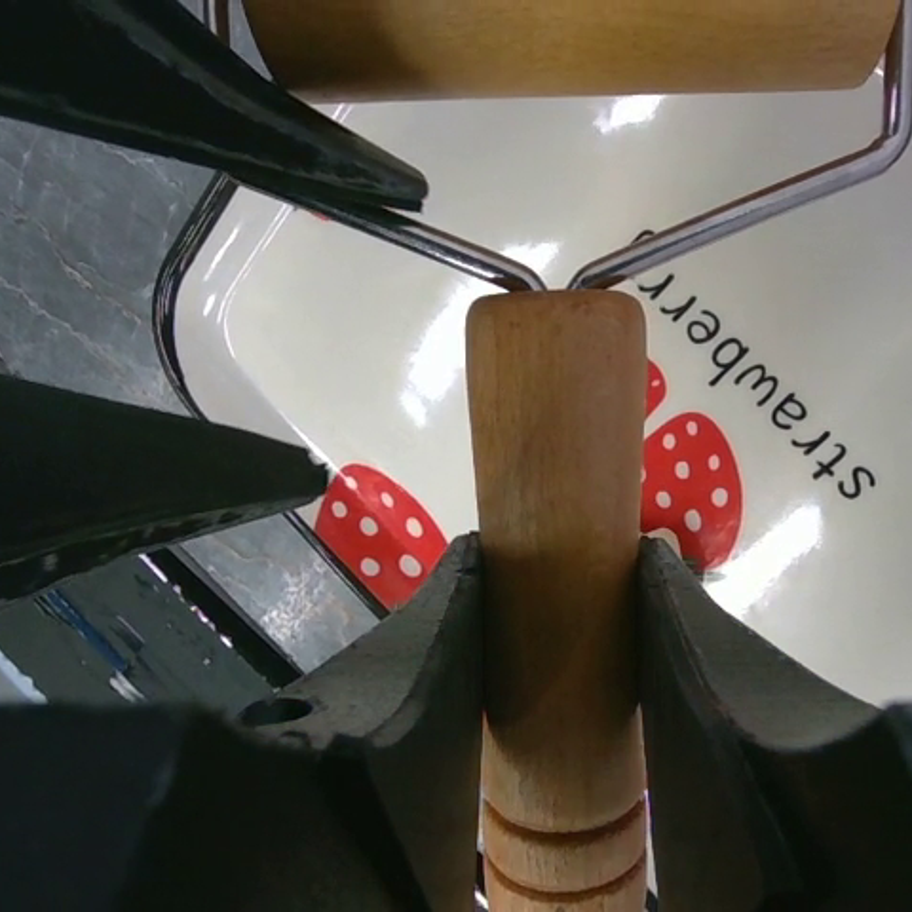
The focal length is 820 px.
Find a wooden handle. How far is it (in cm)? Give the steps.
Pixel: (346, 48)
Edge pixels: (261, 50), (882, 50)
Span in pixels = 882 − 261 = 621 px
Real span ≈ 8.6 cm
Depth = focal length × real span ÷ span in pixels = 820 × 8.6 ÷ 621 = 11.4 cm
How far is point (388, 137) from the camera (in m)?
0.278
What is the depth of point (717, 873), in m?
0.065
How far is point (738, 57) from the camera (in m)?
0.114
